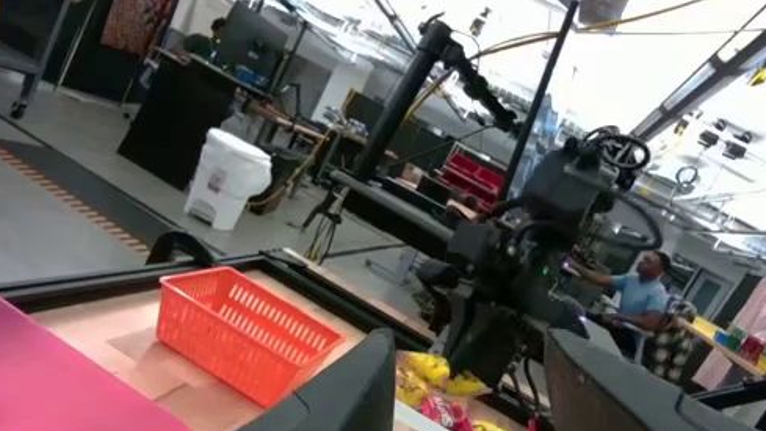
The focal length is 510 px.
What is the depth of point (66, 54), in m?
4.550
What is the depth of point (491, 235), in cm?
44.3
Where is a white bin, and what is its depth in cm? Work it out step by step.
Pixel: (231, 177)
Opposite edges: (208, 219), (246, 142)
Size in the image = √((246 − 208)² + (219 − 142)²) = 86 px
Physical size ≈ 63.4 cm
Distance = focal length × physical size ÷ size in the image = 510 × 63.4 ÷ 86 = 376.0 cm
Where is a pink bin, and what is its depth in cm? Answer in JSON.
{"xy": [19, 398], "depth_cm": 28.8}
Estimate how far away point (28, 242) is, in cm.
221.1
